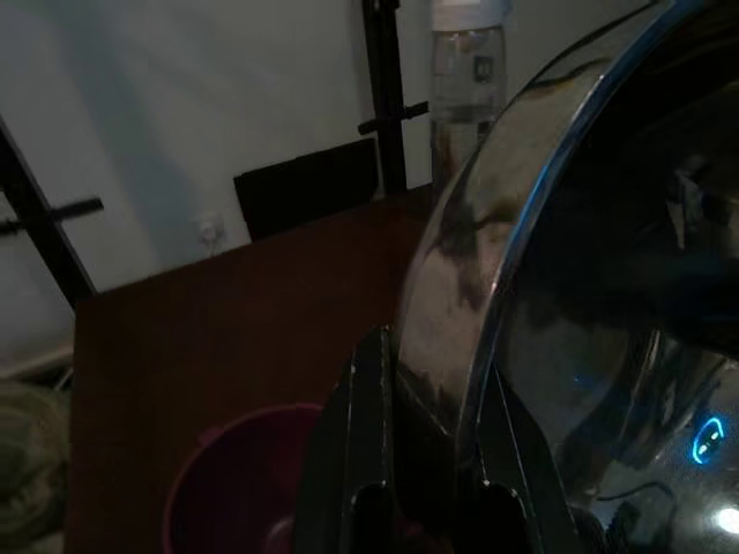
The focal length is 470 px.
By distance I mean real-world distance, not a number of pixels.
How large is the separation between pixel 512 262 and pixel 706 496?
0.473 ft

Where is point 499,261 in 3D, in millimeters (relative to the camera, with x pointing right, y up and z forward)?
(17, 2, 63)

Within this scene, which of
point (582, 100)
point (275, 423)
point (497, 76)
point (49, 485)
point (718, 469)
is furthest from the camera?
point (49, 485)

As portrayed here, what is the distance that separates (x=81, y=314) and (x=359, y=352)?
1.556 ft

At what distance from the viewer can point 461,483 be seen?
2.67 inches

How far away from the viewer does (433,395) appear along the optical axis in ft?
0.23

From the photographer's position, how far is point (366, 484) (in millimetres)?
62

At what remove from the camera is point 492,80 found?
0.41 metres

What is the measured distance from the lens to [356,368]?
0.08 m

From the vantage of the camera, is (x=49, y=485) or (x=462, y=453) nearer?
(x=462, y=453)

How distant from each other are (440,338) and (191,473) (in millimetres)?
202

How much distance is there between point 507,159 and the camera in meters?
0.07

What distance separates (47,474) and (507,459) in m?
0.83

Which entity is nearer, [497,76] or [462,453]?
[462,453]

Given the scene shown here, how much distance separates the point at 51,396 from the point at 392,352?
2.912 ft

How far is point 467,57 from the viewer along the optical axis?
40.6cm

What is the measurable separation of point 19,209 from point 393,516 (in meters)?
1.13

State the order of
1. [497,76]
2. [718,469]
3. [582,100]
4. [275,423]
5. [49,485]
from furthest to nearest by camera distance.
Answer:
[49,485] → [497,76] → [275,423] → [718,469] → [582,100]

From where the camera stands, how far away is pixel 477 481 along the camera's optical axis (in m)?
0.07

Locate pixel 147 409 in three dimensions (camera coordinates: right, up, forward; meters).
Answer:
(-0.166, -0.097, 0.346)

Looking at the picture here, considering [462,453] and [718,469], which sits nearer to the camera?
[462,453]

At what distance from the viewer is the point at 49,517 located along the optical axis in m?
0.62

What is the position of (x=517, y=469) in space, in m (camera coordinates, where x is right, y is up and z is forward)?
(0.020, -0.027, 0.065)
